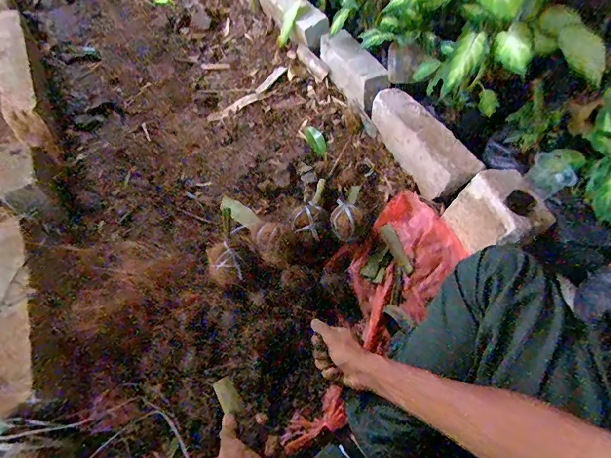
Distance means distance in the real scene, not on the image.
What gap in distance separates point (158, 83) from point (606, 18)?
3.799 ft

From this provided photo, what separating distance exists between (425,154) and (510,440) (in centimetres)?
57.2

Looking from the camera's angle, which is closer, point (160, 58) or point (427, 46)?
point (427, 46)

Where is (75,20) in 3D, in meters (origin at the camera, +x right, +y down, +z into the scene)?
(-0.870, -0.789, 1.436)

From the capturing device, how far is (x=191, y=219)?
0.905 metres

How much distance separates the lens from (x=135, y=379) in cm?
64.5

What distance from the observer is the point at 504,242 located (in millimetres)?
694

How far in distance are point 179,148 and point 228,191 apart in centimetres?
22.7

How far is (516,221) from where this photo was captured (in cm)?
66.8

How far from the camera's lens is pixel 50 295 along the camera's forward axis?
0.669 m

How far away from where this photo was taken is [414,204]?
86.2 centimetres

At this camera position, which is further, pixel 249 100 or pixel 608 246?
pixel 249 100

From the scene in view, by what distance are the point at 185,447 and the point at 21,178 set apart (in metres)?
0.654

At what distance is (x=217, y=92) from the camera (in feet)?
3.914

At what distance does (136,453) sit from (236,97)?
0.945 metres

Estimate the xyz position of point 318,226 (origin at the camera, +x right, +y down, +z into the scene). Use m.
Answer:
(0.026, -0.005, 0.796)

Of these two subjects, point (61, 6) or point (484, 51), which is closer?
point (484, 51)

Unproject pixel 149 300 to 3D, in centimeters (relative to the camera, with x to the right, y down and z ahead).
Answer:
(-29.5, 13.6, 71.8)

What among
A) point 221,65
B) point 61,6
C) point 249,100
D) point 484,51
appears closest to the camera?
point 484,51

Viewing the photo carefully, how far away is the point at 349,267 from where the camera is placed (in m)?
0.779

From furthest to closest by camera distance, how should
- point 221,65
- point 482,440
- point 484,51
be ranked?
point 221,65 → point 484,51 → point 482,440

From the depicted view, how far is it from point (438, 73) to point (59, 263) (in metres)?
0.859

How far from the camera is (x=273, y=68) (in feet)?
3.867
